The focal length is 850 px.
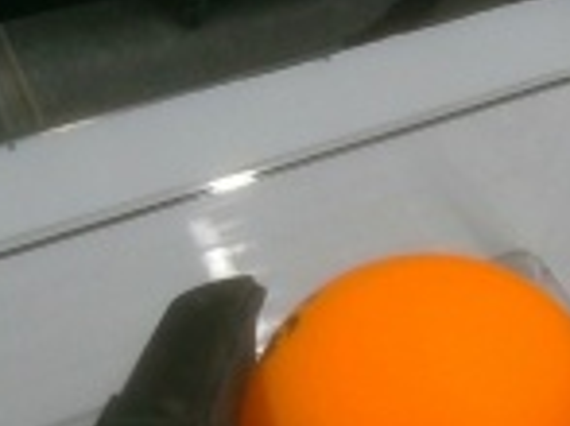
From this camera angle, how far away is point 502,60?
0.345 metres

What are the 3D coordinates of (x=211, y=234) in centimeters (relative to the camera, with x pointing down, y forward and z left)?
(0.7, 27.6, 2.3)

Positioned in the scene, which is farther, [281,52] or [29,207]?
[281,52]

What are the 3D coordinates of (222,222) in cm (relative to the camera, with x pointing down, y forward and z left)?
(0.4, 27.9, 2.0)

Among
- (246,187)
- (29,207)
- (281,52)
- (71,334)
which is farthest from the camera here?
(281,52)

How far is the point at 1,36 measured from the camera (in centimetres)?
136.6

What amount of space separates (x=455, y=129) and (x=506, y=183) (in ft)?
0.124

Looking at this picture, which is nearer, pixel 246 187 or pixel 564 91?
pixel 246 187

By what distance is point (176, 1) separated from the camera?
55.52 inches

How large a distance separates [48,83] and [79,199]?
1.072m

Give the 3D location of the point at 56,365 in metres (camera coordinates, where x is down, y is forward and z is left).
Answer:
(0.044, 0.243, 0.065)

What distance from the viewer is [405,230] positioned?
10.90 inches

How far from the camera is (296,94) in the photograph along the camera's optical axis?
0.327m

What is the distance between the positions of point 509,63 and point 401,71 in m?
0.046

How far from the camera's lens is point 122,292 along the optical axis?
0.853ft

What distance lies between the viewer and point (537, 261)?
10.55 inches

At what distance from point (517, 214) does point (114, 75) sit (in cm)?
112.8

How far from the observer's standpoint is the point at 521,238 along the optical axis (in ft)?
0.899

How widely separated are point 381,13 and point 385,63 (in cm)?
115.0

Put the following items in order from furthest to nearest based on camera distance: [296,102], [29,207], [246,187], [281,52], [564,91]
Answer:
[281,52]
[296,102]
[29,207]
[564,91]
[246,187]

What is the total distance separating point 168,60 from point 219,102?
41.72 inches

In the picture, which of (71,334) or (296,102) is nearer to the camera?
(71,334)

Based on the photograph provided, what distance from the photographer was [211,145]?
308 millimetres
